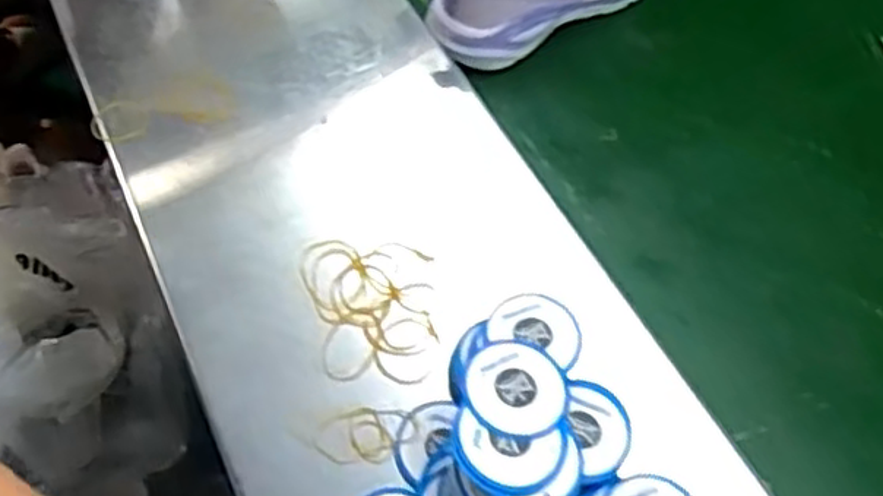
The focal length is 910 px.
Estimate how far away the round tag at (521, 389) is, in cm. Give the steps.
Endpoints: (462, 389), (566, 389)
Physical size ≈ 4.9 cm
Size in pixels = 566 − 462 = 104 px
Depth = focal length × physical size ÷ size in pixels = 910 × 4.9 ÷ 104 = 42.9 cm
